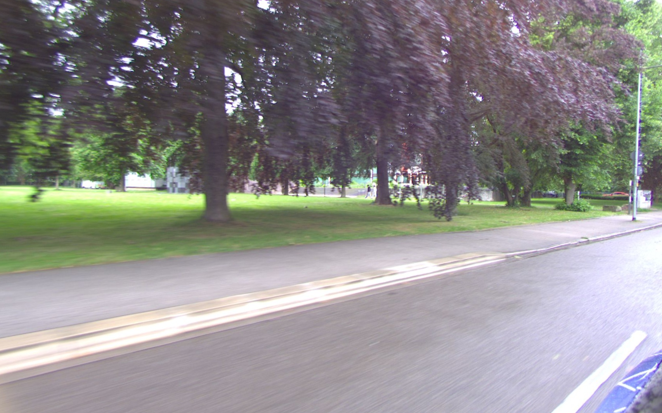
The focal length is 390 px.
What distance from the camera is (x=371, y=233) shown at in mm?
11281

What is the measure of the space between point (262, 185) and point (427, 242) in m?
12.2

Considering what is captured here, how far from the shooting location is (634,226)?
62.0 feet

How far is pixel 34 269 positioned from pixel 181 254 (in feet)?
7.46

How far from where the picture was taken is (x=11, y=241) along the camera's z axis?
8.28m

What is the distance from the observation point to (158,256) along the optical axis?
6994mm

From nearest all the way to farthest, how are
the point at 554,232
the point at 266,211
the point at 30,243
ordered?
1. the point at 30,243
2. the point at 554,232
3. the point at 266,211

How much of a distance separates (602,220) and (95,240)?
923 inches

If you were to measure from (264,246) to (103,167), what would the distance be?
151 ft

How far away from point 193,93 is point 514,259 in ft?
25.7

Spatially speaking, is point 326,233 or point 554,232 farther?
point 554,232

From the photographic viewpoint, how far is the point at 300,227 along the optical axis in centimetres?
1192

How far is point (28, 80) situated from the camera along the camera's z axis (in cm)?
693

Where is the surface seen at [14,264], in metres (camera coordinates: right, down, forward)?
(-4.90, 0.87, 5.88)

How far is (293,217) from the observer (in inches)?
612

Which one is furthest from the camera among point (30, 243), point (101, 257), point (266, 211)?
point (266, 211)

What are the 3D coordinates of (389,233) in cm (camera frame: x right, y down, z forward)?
(174, 76, 1166)

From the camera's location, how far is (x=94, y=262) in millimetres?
6368

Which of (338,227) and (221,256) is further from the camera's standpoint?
(338,227)

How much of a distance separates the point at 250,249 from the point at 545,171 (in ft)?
102

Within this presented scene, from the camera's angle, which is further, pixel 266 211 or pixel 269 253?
pixel 266 211

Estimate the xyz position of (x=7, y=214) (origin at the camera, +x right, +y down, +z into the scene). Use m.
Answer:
(-12.34, 0.30, 14.37)

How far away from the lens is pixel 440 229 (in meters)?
13.5
